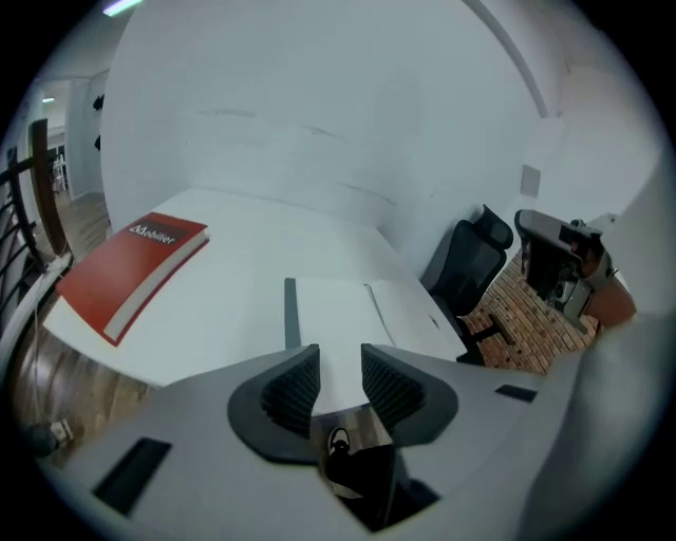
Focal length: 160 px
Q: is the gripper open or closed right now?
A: the gripper is open, with a gap between its fingers.
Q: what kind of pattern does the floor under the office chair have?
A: it has a brick-like pattern.
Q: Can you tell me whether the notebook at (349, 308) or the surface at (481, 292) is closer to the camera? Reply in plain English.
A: I'd say the notebook at (349, 308).
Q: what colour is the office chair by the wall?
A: the office chair is black.
